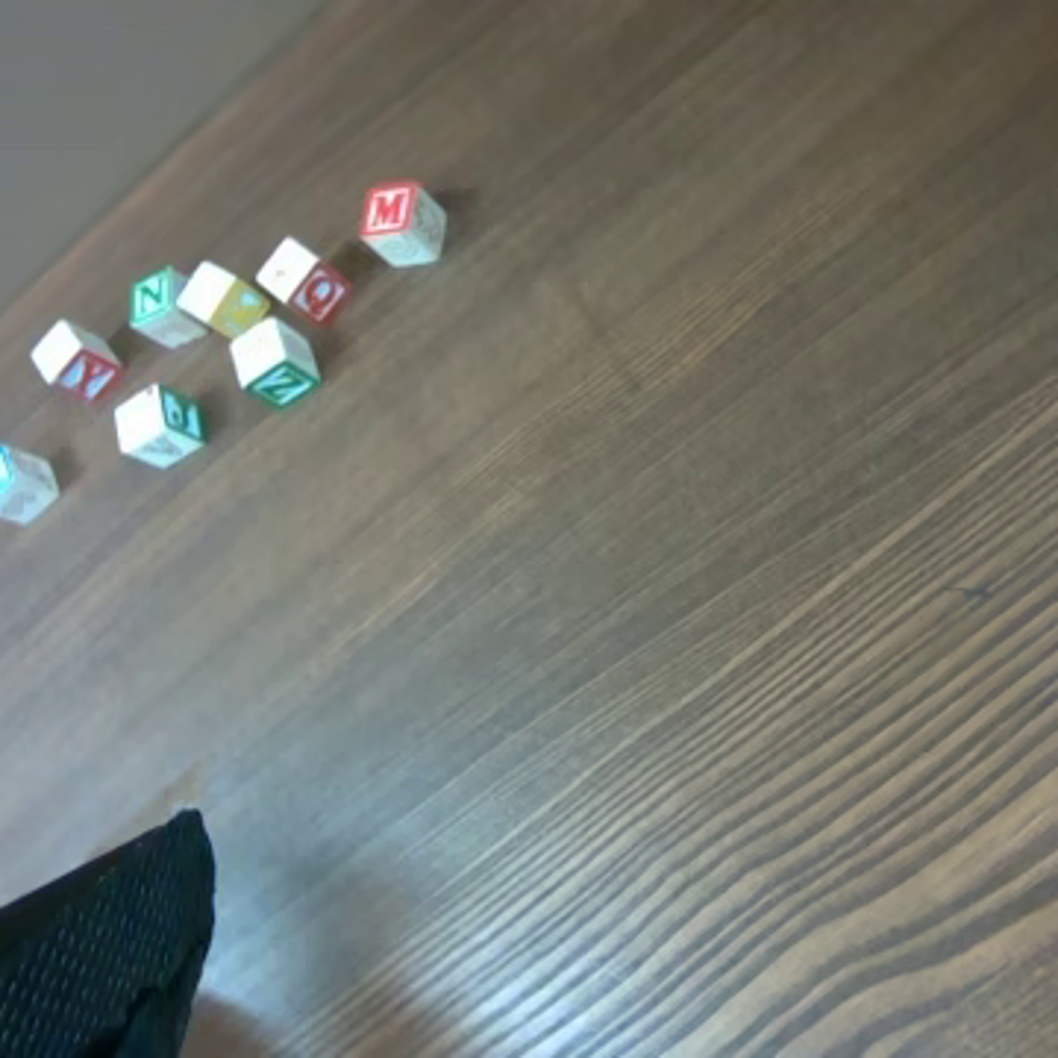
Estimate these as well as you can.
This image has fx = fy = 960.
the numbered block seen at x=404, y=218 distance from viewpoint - 48.4 cm.
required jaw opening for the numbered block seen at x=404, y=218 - 4.1 cm.
